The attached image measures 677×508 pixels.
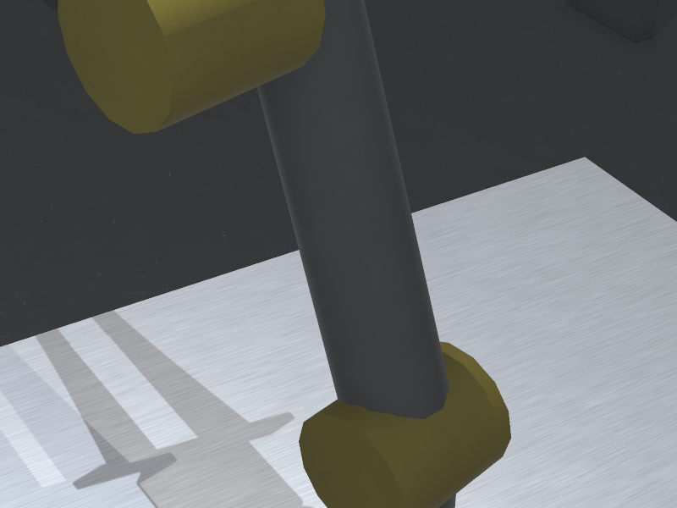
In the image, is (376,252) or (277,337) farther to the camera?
(277,337)

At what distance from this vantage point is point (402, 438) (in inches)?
20.21

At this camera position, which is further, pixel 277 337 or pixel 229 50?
pixel 277 337

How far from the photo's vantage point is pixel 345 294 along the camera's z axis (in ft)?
1.640

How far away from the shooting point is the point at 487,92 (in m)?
2.482

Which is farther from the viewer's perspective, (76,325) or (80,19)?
(76,325)

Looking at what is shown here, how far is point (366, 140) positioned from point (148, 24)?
0.362 ft

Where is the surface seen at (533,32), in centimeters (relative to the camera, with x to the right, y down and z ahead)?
(41.7, -47.3, 270.3)

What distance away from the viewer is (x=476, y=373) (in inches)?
21.40

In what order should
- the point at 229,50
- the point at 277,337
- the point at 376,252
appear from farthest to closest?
the point at 277,337, the point at 376,252, the point at 229,50

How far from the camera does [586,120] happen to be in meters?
2.394

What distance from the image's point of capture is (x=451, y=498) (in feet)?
1.820

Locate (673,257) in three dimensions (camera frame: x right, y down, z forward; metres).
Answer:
(0.244, 0.003, 0.924)

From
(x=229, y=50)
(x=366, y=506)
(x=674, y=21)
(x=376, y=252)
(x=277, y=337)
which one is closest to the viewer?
(x=229, y=50)

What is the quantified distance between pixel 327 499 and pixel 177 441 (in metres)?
0.233

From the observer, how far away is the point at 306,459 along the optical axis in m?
0.550

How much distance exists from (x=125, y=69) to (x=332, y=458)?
19.9 cm

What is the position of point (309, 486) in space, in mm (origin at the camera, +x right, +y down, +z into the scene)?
(-17, 135, 735)

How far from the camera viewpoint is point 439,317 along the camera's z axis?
0.865 m

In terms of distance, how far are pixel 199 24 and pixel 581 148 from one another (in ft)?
6.465

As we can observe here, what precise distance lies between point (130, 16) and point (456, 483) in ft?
0.802

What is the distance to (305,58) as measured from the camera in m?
0.455
